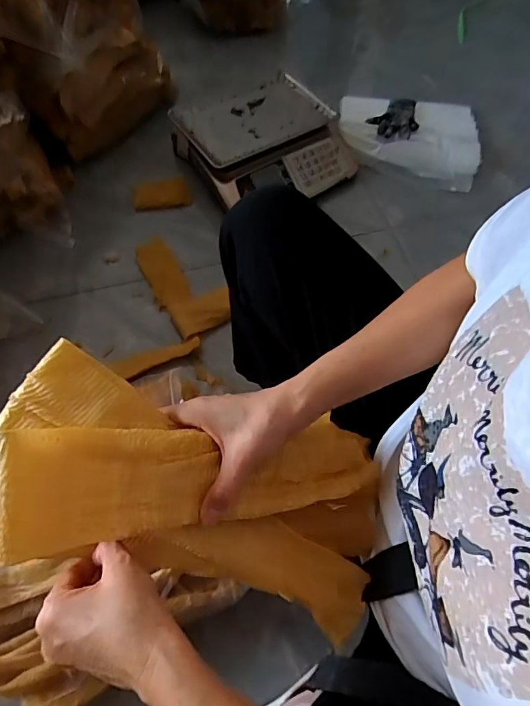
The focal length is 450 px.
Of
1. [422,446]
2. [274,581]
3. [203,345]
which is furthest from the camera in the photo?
[203,345]

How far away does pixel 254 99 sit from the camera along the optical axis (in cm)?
105.6

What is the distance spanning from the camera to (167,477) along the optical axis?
33.8 cm

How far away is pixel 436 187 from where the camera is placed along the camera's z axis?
3.408ft

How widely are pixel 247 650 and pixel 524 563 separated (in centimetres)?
56.0

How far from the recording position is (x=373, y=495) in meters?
0.436

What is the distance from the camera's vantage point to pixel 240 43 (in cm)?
138.9

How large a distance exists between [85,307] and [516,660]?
2.859 feet

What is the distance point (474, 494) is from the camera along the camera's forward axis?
0.236 meters

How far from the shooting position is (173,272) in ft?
3.104

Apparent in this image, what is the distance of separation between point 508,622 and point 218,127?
1012 millimetres

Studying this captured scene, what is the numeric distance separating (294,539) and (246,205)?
331mm

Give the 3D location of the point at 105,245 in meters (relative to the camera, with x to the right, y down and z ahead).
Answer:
(-0.343, -0.231, 0.951)

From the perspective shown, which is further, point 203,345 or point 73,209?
point 73,209

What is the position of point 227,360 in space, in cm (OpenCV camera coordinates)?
(-7.5, 1.4, 88.2)

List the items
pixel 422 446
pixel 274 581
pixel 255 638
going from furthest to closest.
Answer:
1. pixel 255 638
2. pixel 274 581
3. pixel 422 446

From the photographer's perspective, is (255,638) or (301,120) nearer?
(255,638)

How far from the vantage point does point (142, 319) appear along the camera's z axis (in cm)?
89.3

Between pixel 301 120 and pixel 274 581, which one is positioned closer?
pixel 274 581

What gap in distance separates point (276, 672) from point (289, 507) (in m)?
0.421

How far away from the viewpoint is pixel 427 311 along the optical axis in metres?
0.380

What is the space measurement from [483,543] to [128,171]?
1074 mm

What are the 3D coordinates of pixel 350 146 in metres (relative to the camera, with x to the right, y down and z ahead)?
(0.197, -0.480, 1.039)
